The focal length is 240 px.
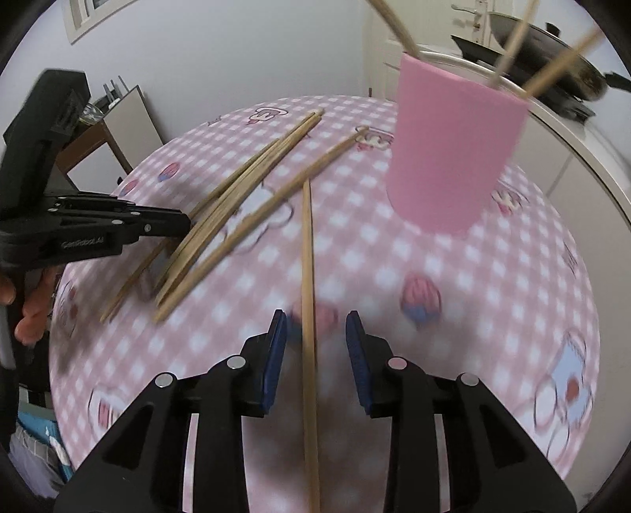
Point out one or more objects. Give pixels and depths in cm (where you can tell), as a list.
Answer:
- single chopstick [308,252]: 15.6 cm
- wooden cabinet [114,130]

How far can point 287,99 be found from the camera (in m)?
0.30

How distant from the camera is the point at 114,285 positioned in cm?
15.6

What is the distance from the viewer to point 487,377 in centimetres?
10.1

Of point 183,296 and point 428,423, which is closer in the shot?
point 428,423

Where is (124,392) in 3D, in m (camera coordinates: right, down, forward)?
(-0.129, 0.092, 0.109)

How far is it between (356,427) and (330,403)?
1.9 cm

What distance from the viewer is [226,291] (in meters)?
0.15

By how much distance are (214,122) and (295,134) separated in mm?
147

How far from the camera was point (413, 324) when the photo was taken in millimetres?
125

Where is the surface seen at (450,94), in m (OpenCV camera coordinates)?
(0.061, -0.073, 0.078)

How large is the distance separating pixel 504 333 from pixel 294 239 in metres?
0.15

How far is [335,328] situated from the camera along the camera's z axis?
0.423 feet

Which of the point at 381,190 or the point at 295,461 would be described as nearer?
the point at 295,461

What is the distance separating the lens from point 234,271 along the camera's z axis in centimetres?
15.4

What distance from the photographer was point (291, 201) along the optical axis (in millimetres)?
182

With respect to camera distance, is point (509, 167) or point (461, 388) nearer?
point (461, 388)

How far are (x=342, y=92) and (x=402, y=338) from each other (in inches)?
67.06
